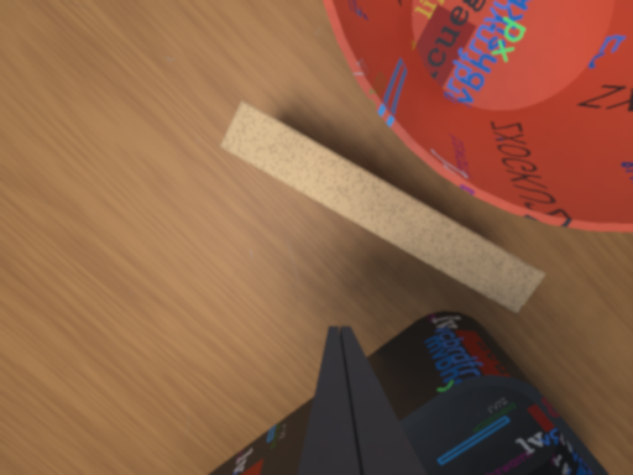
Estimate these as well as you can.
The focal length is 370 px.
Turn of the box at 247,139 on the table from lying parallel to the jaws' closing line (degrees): 28
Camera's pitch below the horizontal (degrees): 77
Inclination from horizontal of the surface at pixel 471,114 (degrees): 62
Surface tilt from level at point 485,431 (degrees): 0
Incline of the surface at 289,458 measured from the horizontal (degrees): 90
